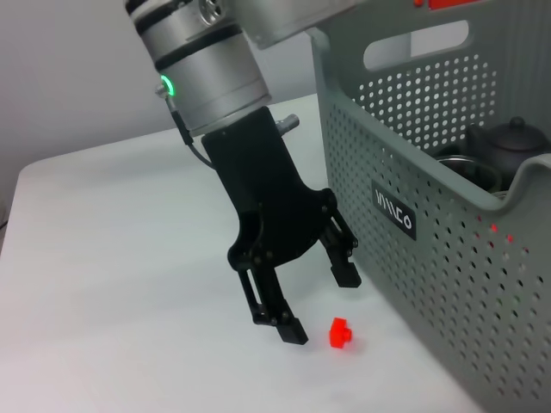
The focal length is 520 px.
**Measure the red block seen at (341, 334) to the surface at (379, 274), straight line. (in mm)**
55 mm

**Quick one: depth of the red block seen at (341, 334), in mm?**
382 mm

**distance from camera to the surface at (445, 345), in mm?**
339 mm

